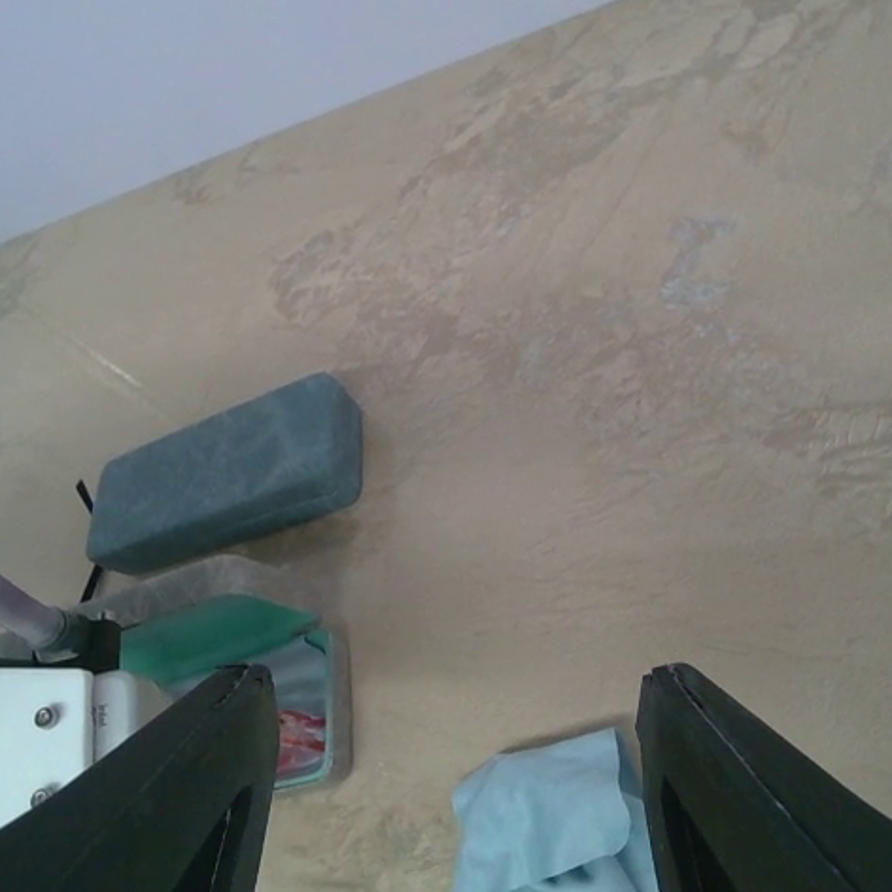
**Question:** Say the depth of the light blue cloth at (552, 817).
**Answer:** Around 24.3 cm.

**Question:** Tell me whether the light blue cloth at (552, 817) is left or right of the end effector.
**Answer:** Right, judging by the image.

